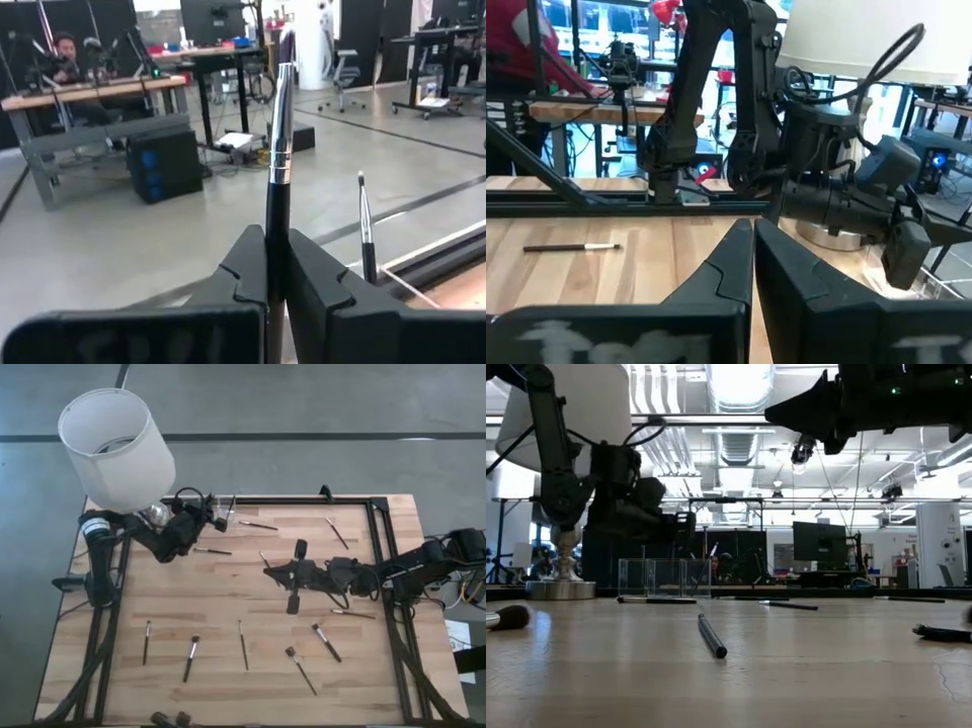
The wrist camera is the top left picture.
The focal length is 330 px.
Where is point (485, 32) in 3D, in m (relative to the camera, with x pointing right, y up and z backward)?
(2.712, 1.682, -3.597)

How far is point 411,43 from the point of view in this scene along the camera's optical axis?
3.69 metres

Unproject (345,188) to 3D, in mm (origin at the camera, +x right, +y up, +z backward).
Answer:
(729, -46, -2311)

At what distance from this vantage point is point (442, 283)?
0.26m

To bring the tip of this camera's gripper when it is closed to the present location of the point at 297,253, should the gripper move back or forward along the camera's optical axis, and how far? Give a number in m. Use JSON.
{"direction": "back", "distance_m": 0.026}

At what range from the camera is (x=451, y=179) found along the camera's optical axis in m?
2.28

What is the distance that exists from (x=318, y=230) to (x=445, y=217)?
740 mm

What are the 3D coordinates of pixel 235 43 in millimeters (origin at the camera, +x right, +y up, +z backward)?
(-70, 1302, -3093)

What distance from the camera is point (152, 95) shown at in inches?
105.14

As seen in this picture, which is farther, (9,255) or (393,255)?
(9,255)

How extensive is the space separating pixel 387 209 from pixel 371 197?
7.28 inches

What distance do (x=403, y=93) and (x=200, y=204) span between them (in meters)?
3.79

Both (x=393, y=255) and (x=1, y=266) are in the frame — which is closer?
(x=393, y=255)

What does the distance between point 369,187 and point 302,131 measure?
40.61 inches

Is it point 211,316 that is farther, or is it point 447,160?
point 447,160

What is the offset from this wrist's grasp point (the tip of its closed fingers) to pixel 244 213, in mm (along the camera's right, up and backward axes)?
(-1, -180, -2027)

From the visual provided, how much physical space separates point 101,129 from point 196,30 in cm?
110.6

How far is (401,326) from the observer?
38 mm

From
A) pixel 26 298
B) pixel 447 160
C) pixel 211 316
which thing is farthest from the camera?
pixel 447 160

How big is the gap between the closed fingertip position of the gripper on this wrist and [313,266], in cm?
3.3

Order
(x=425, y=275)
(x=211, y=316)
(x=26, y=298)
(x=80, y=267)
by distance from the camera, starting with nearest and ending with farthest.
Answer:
(x=211, y=316), (x=425, y=275), (x=26, y=298), (x=80, y=267)

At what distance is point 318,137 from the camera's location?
11.250ft

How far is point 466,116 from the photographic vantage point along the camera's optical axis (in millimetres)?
3567

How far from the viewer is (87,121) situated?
2.44 meters

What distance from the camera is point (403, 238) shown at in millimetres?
1709

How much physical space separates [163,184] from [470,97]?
3782mm

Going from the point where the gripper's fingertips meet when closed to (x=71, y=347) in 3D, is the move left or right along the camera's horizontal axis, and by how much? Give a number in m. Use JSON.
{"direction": "left", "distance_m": 0.031}
